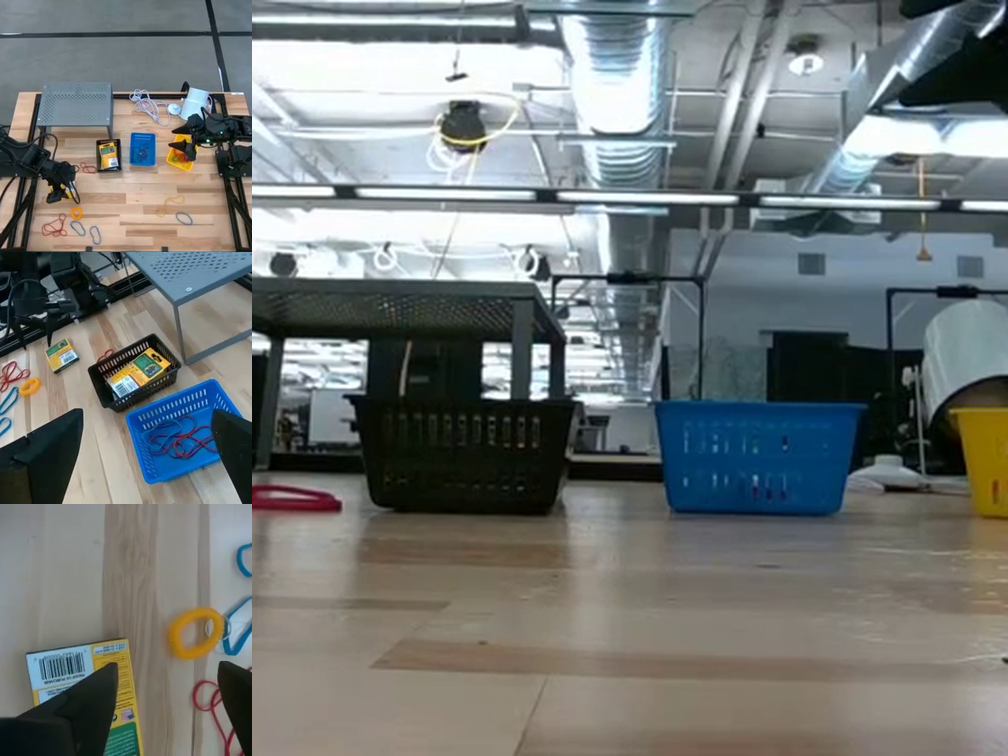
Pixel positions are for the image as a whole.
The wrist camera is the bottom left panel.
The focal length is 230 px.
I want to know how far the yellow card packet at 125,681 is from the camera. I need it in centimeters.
approx. 17.3 cm
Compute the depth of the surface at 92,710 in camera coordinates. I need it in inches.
approx. 2.8 in
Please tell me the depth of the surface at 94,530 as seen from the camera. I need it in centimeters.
approx. 17.7 cm
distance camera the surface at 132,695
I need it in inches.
approx. 6.9 in
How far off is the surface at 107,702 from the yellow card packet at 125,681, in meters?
approx. 0.088 m
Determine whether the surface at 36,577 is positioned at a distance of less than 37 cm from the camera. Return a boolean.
true
